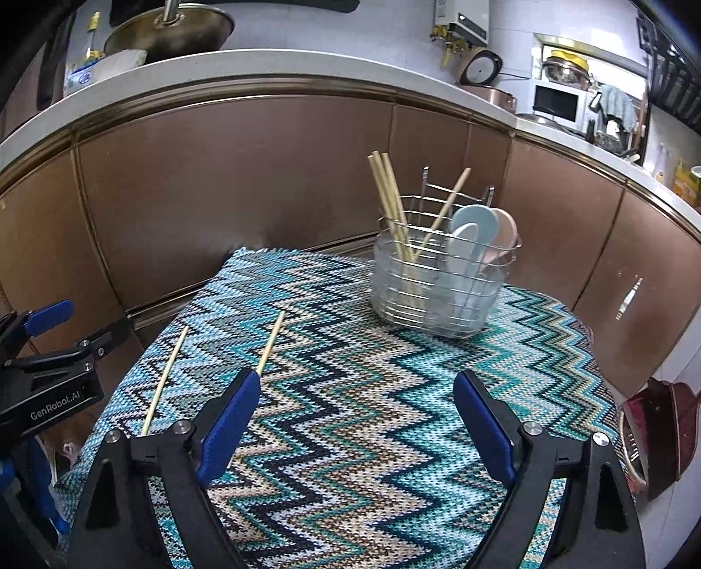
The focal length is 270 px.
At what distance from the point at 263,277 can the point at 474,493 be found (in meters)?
0.372

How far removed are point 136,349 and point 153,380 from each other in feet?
0.844

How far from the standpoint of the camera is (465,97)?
1.651ft

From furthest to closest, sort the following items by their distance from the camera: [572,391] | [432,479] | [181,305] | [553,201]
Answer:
[553,201]
[181,305]
[572,391]
[432,479]

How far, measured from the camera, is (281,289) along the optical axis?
0.358m

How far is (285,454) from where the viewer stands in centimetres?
19.0

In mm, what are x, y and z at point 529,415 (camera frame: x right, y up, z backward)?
(178, -121, -218)

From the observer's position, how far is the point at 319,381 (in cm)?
25.0

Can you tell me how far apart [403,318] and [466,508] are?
212mm

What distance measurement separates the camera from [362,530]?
14.3 cm

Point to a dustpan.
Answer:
[657,429]

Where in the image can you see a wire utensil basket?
(438, 280)

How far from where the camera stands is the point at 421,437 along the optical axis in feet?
0.683

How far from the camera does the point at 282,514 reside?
0.148 metres

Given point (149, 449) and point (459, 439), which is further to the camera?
point (459, 439)

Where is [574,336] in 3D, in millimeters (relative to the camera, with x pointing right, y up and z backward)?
(328, -58, -308)

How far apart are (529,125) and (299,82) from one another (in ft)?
2.661

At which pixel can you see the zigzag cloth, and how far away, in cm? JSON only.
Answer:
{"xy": [351, 394], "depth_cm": 24.2}

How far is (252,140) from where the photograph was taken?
340 millimetres

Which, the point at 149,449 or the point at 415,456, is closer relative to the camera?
the point at 149,449
